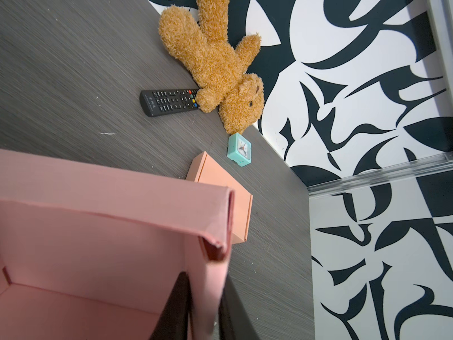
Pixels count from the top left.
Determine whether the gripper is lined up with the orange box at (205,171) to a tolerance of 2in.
no
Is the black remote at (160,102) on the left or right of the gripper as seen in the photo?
left
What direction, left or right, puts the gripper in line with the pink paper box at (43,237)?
left
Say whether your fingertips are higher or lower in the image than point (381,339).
higher
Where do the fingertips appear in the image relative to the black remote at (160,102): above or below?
below
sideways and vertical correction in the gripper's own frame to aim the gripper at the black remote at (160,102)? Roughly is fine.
8cm to the left, then 4cm up
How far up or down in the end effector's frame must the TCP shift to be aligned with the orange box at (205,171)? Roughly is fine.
7cm down
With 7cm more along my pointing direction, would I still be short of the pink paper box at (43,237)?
no
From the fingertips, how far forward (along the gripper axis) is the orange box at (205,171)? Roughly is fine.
25cm
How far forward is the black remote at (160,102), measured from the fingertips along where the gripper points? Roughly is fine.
31cm
